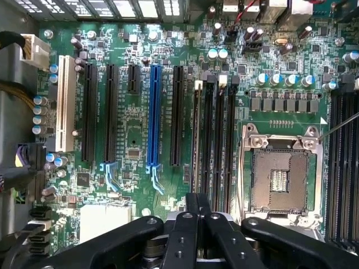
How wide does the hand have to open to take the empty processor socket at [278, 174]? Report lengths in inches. 1.9
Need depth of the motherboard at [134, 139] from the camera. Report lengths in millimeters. 207
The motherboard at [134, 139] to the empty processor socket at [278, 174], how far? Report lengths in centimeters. 13.6
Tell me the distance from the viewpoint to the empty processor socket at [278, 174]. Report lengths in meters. 0.200
